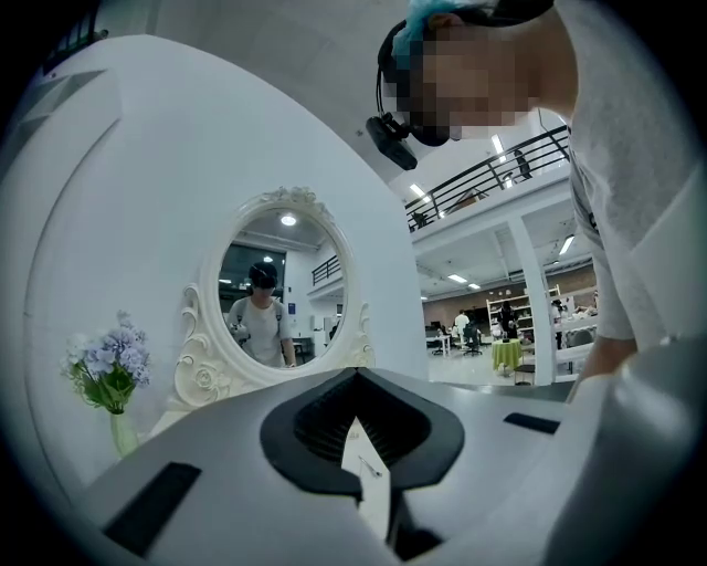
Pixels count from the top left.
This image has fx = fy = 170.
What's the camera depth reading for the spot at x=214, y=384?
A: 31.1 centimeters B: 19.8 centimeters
A
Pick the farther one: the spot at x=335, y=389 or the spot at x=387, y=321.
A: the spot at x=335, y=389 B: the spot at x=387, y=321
B
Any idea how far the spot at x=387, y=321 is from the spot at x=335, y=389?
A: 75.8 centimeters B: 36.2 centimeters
A
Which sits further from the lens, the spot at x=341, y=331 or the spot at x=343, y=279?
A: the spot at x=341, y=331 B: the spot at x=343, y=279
B
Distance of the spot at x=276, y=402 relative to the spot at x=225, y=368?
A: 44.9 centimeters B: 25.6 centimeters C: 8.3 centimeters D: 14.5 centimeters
A
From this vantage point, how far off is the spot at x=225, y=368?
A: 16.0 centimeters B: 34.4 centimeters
B
